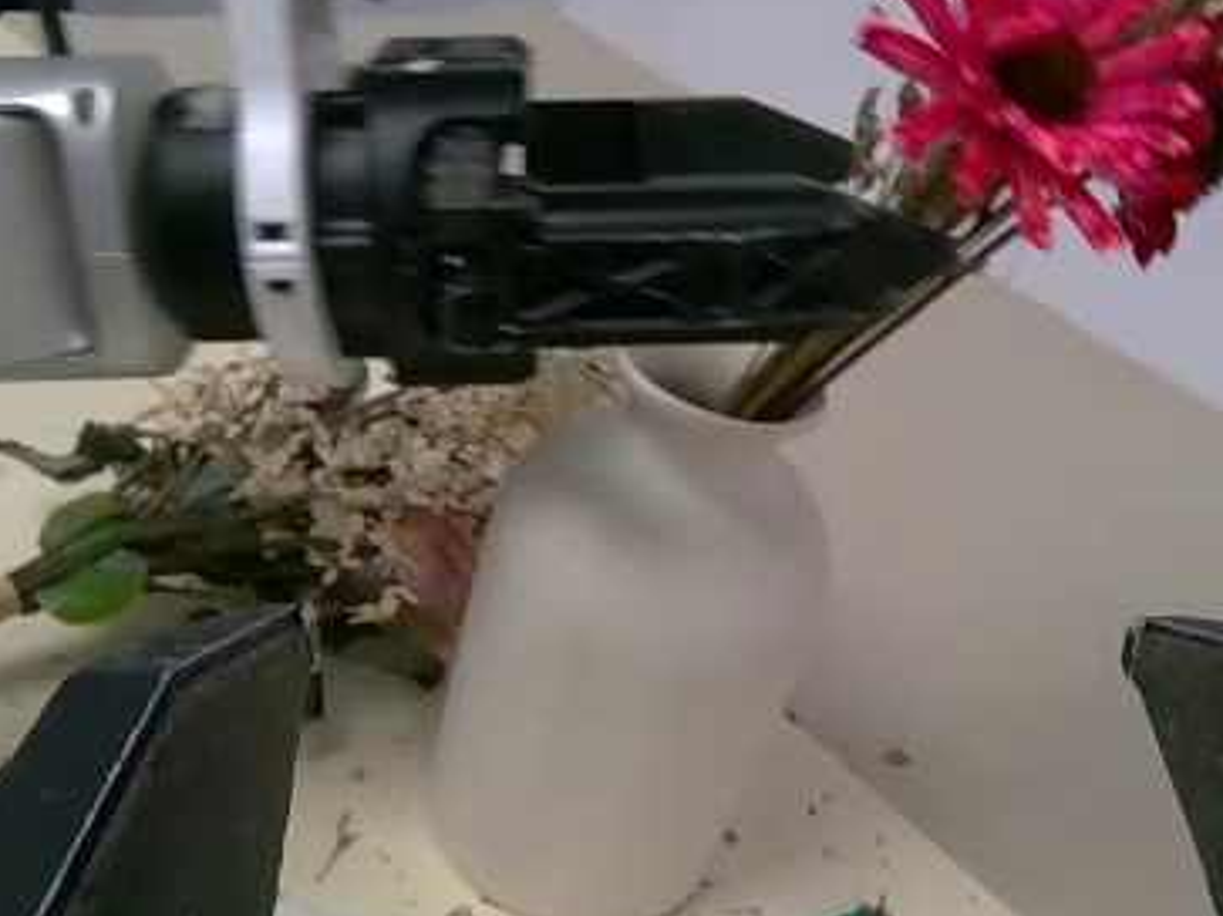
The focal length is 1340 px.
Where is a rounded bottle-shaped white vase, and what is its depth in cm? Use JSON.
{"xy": [651, 577], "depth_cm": 26.7}
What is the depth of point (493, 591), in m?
0.293
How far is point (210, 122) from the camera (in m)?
0.240
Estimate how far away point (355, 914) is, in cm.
30.8
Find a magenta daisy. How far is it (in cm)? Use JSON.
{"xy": [1056, 95], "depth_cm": 21.8}
